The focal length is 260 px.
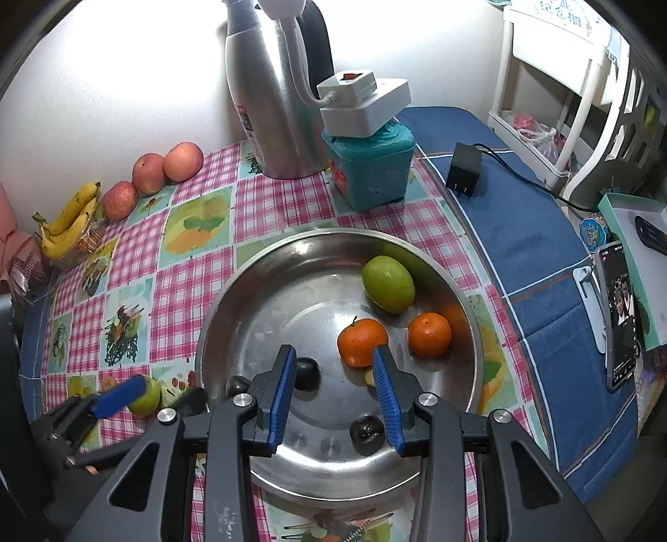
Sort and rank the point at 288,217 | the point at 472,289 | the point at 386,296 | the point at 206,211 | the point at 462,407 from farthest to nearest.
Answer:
the point at 206,211
the point at 288,217
the point at 472,289
the point at 386,296
the point at 462,407

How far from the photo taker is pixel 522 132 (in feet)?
1.018

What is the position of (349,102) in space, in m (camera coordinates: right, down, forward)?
(0.014, -0.150, 0.169)

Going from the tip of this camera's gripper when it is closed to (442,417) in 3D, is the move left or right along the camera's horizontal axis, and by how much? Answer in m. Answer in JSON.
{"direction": "right", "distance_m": 0.032}

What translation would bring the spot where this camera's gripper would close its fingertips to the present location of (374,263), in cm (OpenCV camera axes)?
(3.4, -5.6, 7.7)

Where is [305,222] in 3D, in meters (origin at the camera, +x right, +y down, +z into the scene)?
(-0.030, -0.072, 0.278)

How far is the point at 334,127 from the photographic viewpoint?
0.198m

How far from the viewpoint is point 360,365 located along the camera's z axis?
0.606ft

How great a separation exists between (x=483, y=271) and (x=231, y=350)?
0.255 meters

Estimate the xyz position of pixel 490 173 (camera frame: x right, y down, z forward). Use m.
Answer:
(0.224, -0.160, 0.287)

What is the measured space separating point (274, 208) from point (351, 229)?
11.8cm

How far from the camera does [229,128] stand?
0.364 metres

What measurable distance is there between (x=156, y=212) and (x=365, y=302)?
36.4cm

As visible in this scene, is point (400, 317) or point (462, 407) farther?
point (400, 317)

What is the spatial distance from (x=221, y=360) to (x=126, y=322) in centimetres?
18.1

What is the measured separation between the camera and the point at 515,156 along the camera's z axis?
304 millimetres

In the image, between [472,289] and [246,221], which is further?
[246,221]

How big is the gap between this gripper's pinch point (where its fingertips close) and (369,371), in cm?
6.6

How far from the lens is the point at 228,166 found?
0.358 m

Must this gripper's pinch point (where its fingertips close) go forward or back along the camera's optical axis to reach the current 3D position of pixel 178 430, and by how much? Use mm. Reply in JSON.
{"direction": "back", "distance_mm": 70}

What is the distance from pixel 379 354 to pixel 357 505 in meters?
0.125

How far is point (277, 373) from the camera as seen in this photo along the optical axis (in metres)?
0.093

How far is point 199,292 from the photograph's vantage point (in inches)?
10.08

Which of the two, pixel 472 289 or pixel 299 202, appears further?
pixel 299 202

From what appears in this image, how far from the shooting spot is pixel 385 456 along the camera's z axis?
16.7cm

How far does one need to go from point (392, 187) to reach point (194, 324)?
0.838 feet

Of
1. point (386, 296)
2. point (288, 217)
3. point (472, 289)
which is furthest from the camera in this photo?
point (288, 217)
